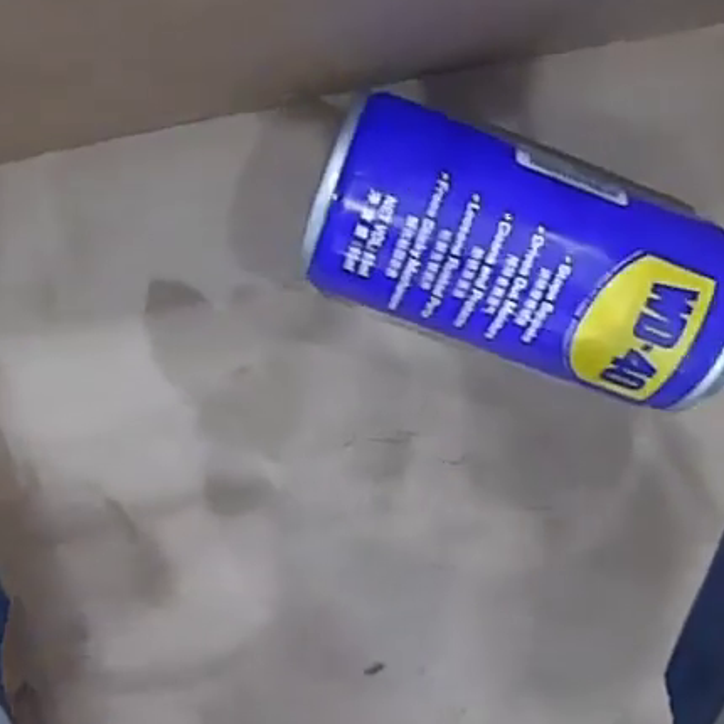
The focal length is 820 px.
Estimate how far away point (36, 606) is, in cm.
23.5
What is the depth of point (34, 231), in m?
0.21
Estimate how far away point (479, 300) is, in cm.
17.2
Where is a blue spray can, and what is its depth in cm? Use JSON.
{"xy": [537, 253], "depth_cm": 16.7}
